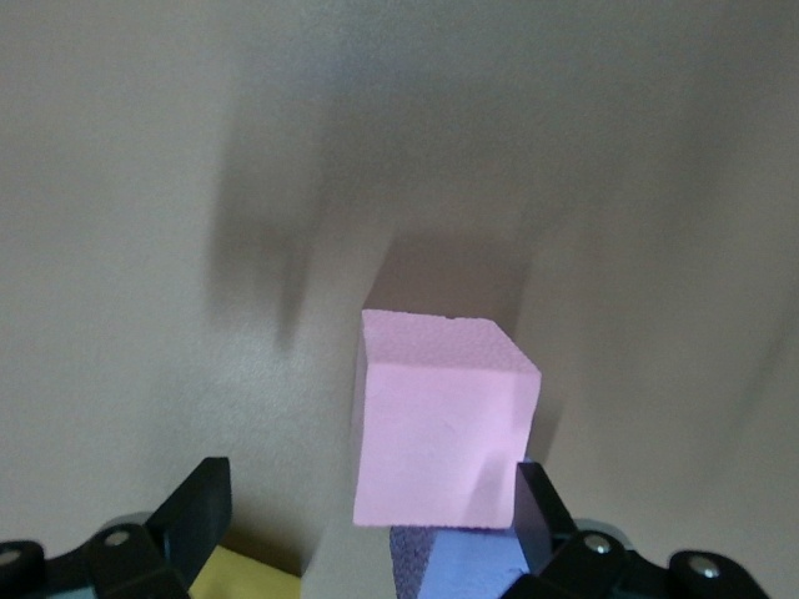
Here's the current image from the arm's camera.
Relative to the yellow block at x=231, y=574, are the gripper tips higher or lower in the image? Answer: Higher
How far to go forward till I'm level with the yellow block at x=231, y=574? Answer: About 2.2 in
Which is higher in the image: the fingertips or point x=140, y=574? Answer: The fingertips
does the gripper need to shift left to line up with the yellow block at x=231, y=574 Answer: Yep
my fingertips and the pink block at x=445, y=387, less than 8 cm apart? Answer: Yep
